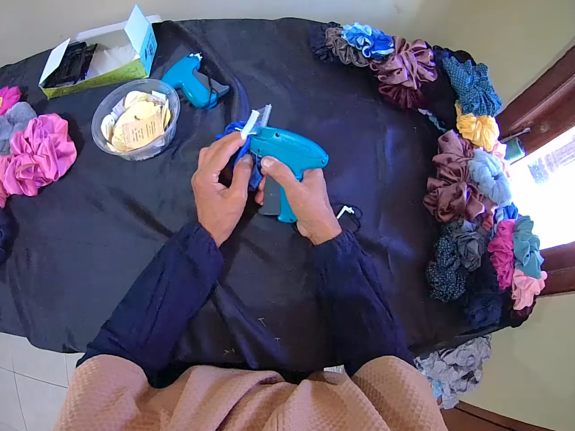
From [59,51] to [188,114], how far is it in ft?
1.156

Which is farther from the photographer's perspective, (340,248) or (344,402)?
(340,248)

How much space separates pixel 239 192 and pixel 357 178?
0.216 m

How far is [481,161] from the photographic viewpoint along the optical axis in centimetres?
40.2

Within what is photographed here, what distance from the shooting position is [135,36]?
36.0 cm

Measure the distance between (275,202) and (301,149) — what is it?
8.5 cm

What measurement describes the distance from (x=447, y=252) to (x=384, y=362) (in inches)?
8.75

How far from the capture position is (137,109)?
39.4cm

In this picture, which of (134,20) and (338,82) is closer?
(134,20)

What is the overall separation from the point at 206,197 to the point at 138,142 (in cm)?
16.8

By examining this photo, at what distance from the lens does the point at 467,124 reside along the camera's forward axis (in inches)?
17.60

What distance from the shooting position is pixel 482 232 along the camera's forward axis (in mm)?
419

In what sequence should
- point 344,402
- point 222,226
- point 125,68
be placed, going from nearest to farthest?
point 344,402 < point 222,226 < point 125,68

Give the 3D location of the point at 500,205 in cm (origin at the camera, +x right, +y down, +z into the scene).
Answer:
(41.4, -2.7, 41.3)

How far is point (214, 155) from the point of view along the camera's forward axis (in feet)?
1.095

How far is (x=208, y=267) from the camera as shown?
33.2 cm

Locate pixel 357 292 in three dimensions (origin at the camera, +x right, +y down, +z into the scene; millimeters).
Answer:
(96, 100, 350)

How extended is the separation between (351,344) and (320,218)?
186 millimetres

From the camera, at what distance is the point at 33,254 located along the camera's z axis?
318 mm

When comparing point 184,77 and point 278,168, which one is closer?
point 278,168

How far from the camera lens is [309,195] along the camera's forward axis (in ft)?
1.122

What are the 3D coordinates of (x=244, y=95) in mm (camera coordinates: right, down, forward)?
(-70, -216, 458)

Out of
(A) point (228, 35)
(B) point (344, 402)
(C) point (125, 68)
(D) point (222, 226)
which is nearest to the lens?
(B) point (344, 402)
